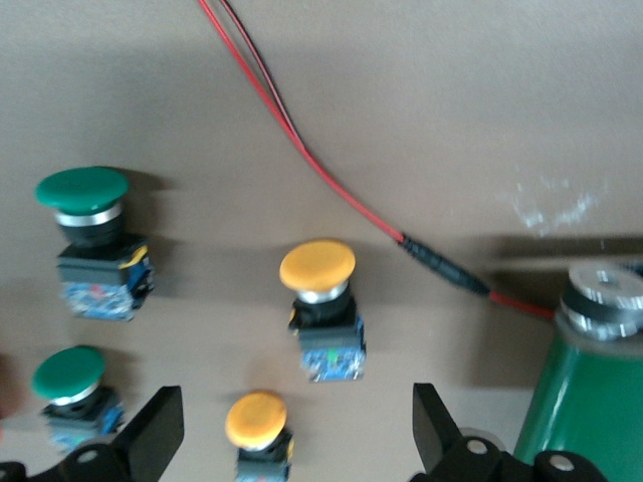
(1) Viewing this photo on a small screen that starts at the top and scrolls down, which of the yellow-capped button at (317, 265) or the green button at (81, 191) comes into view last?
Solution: the yellow-capped button
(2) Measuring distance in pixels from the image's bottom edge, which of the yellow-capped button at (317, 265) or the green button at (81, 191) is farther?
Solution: the green button
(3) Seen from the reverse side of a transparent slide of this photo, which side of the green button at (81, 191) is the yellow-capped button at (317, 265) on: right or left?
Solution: left
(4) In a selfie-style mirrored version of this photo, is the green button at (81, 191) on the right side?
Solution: yes
